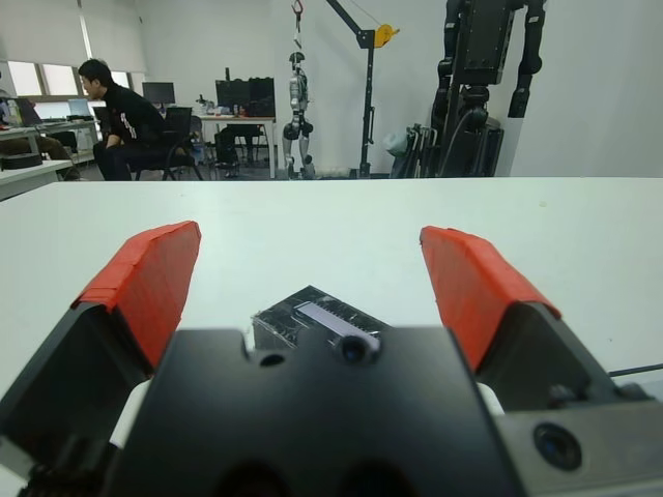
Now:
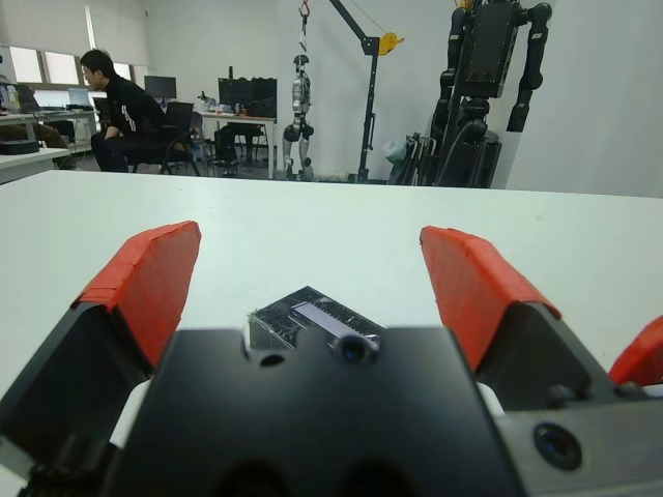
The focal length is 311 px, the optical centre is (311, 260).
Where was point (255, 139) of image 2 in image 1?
[255, 139]
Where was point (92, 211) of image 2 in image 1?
[96, 221]
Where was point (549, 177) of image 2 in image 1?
[554, 162]
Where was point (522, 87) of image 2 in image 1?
[522, 72]
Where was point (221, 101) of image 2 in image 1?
[219, 104]
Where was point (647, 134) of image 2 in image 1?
[652, 113]
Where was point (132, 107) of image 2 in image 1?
[131, 114]
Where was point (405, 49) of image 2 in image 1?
[401, 40]
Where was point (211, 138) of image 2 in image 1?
[212, 140]
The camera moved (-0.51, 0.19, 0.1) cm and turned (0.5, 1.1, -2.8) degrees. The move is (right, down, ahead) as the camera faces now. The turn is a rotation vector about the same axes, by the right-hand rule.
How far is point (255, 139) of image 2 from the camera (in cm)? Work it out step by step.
Match in image 1: (255, 139)
Lens distortion: small
Corrected for the turn = (255, 139) rotated by (-0.5, -1.1, 2.8) degrees = (255, 139)
Parallax in x = 255 - 255 = 0 px, too small to triangulate
Depth by eye ≈ 392.5 cm
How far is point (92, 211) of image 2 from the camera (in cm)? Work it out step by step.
Match in image 1: (96, 221)
Lens distortion: small
Corrected for the turn = (96, 221) rotated by (-0.5, -1.1, 2.8) degrees = (89, 213)
Parallax in x = 89 - 92 = -3 px, too small to triangulate
Depth by eye ≈ 50.5 cm
